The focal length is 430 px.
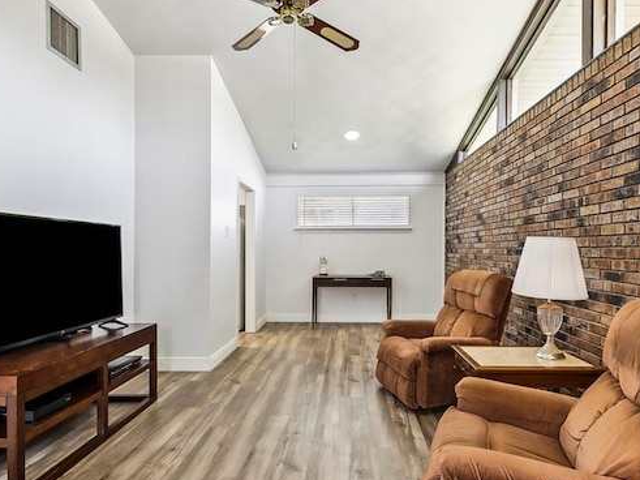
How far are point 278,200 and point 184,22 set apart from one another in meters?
3.29

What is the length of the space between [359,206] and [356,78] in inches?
99.4

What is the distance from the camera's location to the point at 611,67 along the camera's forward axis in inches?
91.8

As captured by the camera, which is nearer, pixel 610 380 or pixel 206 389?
pixel 610 380

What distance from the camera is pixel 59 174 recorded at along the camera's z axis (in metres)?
3.13

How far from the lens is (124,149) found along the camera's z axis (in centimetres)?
403

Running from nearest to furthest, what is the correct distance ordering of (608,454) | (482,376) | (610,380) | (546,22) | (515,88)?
(608,454) < (610,380) < (482,376) < (546,22) < (515,88)

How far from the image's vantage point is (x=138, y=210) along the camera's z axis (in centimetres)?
418

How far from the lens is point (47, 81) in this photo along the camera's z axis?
9.93 feet

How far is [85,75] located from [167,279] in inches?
71.3

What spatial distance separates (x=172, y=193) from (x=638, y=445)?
12.8 ft

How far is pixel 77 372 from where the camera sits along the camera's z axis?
2.41 m

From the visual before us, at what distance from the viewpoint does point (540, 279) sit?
2147 mm

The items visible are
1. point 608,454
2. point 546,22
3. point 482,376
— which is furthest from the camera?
point 546,22

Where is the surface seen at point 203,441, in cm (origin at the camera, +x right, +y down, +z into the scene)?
(-70, 122, 263)

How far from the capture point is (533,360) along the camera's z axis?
222 cm

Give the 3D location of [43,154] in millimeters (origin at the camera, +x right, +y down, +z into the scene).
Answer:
(-1819, -560, 2973)

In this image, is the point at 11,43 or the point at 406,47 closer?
the point at 11,43

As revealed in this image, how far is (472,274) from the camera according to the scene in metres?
3.45

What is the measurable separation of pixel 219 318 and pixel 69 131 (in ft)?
7.03

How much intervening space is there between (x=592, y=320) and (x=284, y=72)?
345 cm

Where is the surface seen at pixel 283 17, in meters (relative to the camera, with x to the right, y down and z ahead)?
(-0.19, -1.19, 2.38)

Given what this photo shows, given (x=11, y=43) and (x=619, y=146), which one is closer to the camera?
(x=619, y=146)
